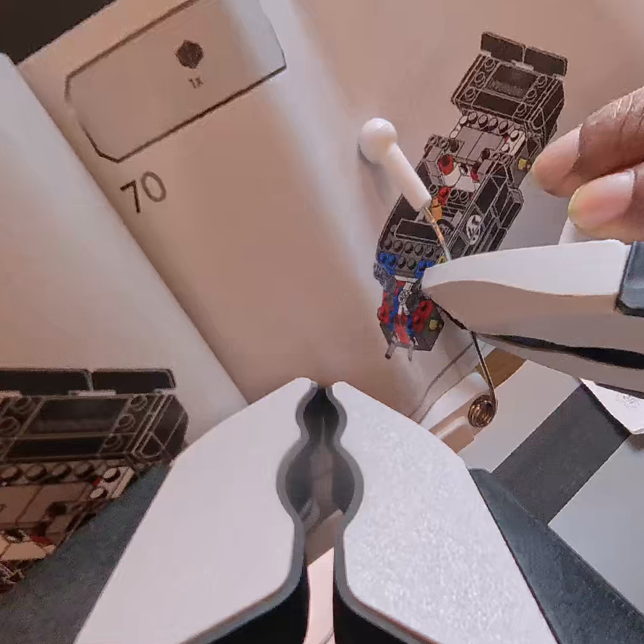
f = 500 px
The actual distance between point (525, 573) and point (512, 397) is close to 0.318 m.
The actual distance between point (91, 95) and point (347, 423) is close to 0.084 m.
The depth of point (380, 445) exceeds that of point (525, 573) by 0.030 m.
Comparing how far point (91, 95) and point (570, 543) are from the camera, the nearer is point (91, 95).
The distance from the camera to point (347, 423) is 0.104 m.
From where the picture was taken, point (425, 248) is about 0.159 m away.
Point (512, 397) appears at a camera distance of 0.365 m.
